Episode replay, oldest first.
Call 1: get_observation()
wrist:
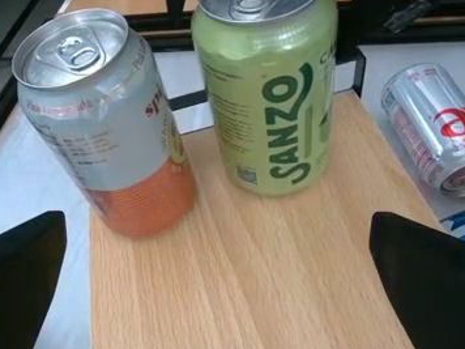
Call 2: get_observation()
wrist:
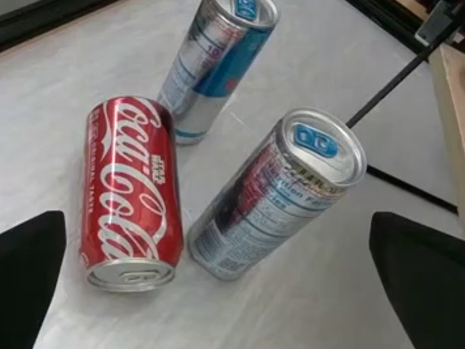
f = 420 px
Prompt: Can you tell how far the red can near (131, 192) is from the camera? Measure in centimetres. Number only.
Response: 24.8

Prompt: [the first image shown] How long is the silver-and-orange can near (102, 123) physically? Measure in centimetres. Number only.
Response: 12.9

